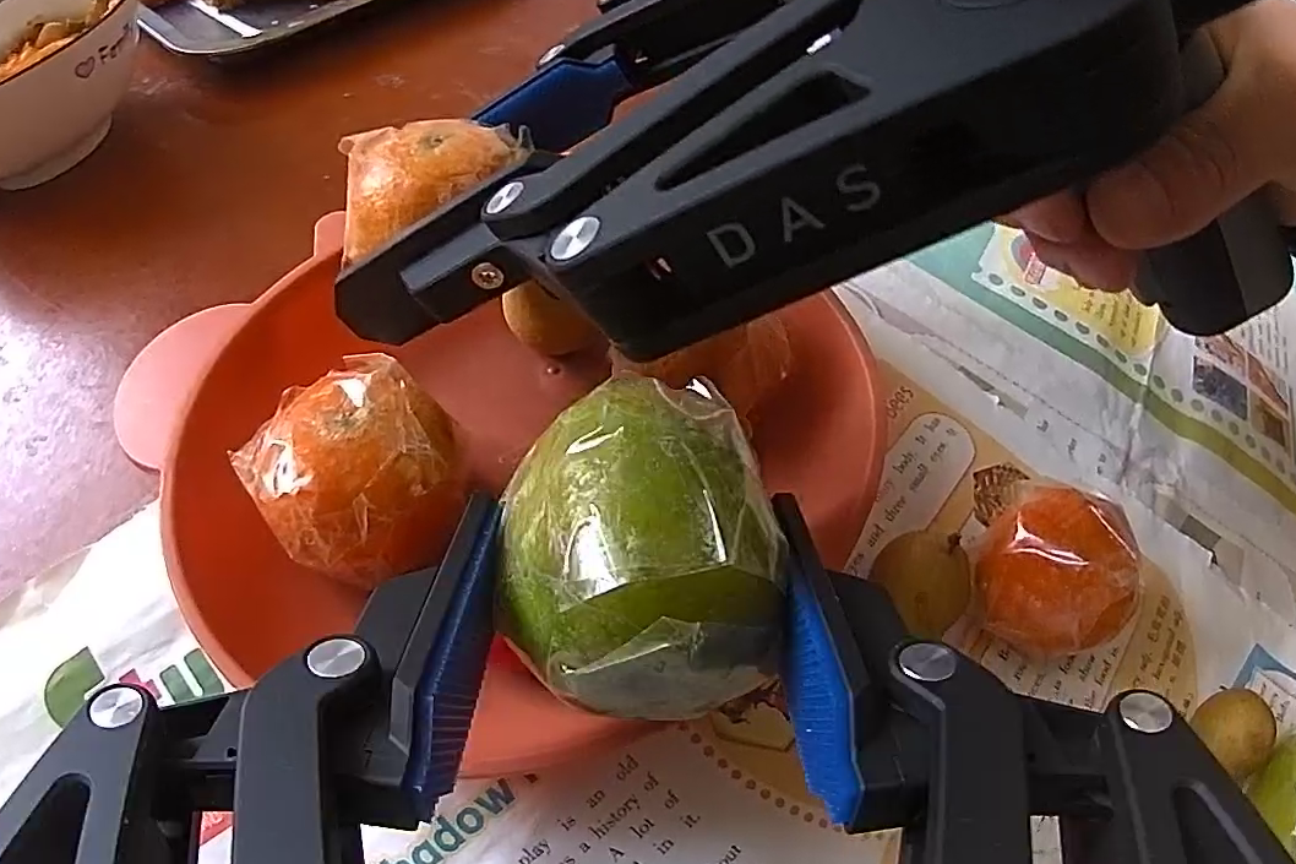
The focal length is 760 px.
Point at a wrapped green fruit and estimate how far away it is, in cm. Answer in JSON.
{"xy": [642, 537], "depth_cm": 9.0}
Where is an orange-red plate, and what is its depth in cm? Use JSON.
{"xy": [238, 537], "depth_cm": 13.2}
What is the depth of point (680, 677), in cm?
8.8
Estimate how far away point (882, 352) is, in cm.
20.4
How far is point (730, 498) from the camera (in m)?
0.096
